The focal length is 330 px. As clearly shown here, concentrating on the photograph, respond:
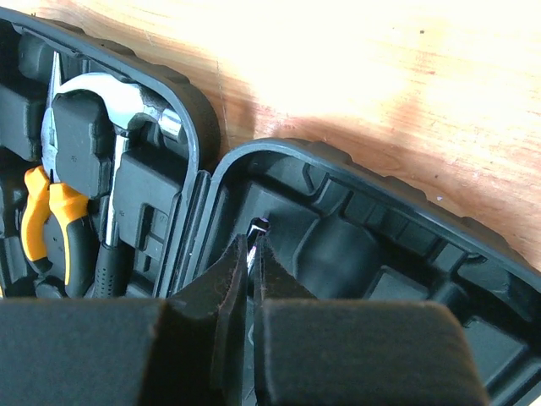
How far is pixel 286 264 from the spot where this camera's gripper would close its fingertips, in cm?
2.1

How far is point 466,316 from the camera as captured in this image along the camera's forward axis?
0.421ft

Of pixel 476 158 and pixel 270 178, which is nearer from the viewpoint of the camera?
pixel 476 158

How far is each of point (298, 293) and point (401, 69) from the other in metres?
0.09

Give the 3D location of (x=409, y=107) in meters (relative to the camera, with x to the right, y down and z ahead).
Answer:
(0.054, -0.035, 0.125)

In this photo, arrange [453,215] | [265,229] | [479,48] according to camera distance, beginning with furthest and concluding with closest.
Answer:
[265,229]
[453,215]
[479,48]

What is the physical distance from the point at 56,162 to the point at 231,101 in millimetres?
108

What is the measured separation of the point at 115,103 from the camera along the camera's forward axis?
15.3 centimetres

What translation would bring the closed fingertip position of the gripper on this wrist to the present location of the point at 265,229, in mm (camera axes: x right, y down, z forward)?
(5, -6, 2)

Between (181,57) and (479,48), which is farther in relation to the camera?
(181,57)

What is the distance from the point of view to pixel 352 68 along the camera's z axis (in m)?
0.13

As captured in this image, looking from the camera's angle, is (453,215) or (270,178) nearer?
(453,215)

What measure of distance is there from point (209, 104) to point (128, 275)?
0.14 metres

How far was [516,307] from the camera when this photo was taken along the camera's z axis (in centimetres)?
13.2

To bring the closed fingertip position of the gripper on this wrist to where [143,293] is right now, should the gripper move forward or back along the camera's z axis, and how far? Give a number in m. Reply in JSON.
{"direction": "forward", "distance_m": 0.064}

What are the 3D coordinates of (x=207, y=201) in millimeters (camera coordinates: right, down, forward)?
(-27, 0, 146)

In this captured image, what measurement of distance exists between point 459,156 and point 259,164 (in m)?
0.08

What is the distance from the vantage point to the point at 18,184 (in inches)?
8.18

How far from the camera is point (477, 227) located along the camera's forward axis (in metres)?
0.12

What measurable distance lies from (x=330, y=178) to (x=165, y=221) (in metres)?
0.09

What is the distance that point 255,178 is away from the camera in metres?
0.15

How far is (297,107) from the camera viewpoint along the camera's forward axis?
14.1 centimetres

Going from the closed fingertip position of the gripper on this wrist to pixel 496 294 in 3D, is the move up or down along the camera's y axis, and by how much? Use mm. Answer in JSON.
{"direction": "down", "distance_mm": 20}

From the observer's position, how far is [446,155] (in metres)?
0.13

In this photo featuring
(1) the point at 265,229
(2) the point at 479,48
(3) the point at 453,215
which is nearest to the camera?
(2) the point at 479,48

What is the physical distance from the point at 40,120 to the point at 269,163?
133mm

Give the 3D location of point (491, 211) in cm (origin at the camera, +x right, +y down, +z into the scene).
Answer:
(8.7, 0.4, 12.7)
